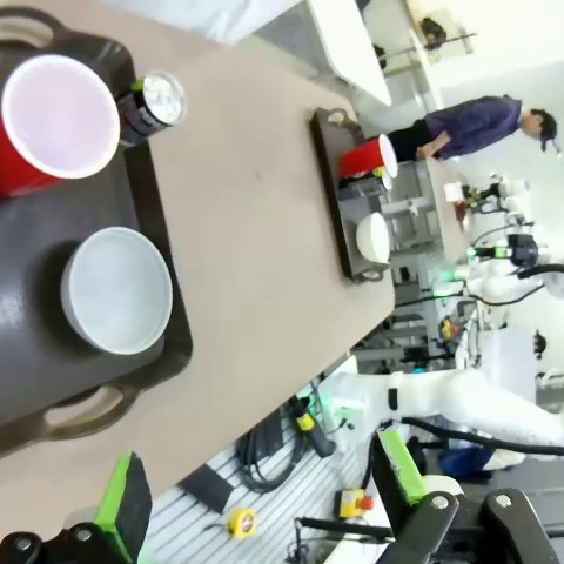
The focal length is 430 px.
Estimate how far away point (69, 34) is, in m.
0.375
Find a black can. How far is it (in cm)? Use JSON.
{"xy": [152, 106], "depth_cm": 33.0}
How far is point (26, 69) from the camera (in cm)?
24.7
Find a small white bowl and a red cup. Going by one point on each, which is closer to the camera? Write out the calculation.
Small white bowl: at (371, 235), depth: about 89.2 cm
Red cup: at (53, 132), depth: about 33.7 cm
Compare the depths: 33.7 < 89.2
Closer: red cup
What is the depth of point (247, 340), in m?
0.593
